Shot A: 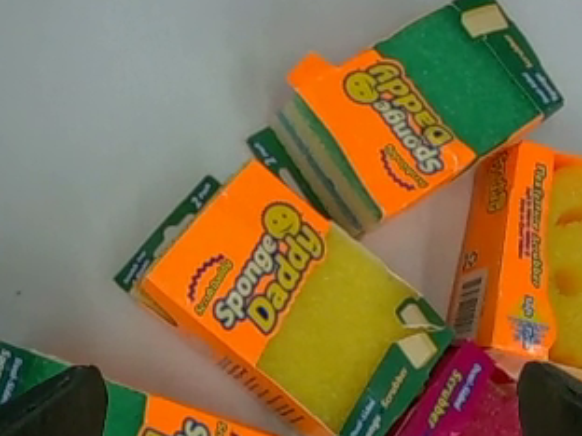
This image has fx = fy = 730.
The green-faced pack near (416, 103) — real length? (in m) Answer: 0.125 meters
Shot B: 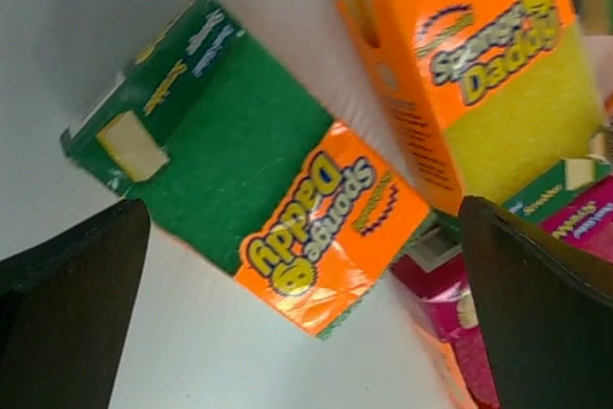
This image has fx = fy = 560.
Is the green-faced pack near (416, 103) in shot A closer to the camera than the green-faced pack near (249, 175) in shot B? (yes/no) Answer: No
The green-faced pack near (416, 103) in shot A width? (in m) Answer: 0.069 meters
